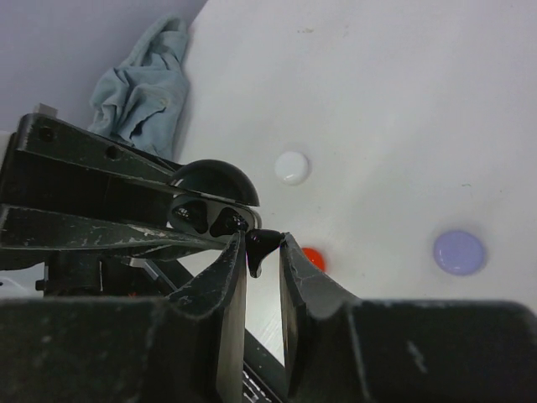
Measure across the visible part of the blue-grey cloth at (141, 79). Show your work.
True size ≈ 15.0 cm
Opposite edges: (106, 71), (187, 91)
Apparent size = √((187 - 106)² + (91 - 71)²) = 83 px
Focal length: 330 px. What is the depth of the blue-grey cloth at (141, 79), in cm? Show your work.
Depth = focal length × true size / apparent size = 330 × 15.0 / 83 = 59.6 cm
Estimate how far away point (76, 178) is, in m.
0.19
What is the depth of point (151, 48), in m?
0.63
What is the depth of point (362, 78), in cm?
47.5
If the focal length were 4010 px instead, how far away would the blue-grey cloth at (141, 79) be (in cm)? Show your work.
Depth = focal length × true size / apparent size = 4010 × 15.0 / 83 = 724.7 cm
